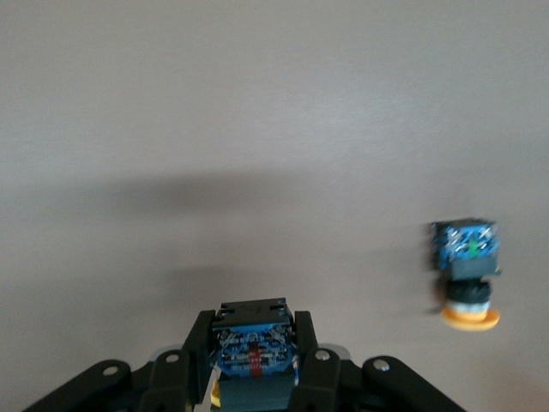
Question: The surface at [111, 171] — depth? Round it.
Answer: 10 inches

Question: Depth of the yellow-orange cap located at [470, 320] from the viewer? Round it.
Answer: 10 inches

Question: Guess how far the surface at [73, 229] is from the lens. Round it.
Answer: 10 inches

